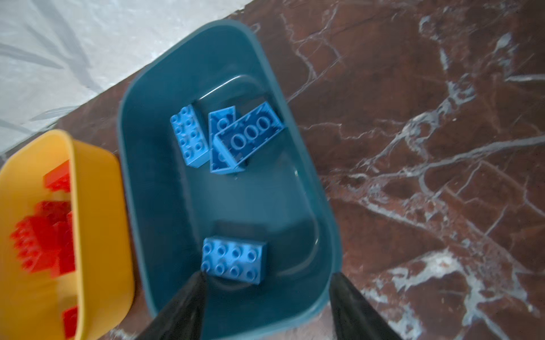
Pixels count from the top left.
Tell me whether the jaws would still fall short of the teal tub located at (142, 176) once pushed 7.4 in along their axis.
No.

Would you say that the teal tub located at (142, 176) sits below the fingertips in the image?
No.

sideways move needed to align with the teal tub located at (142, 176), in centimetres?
12.7 cm to the left or so.

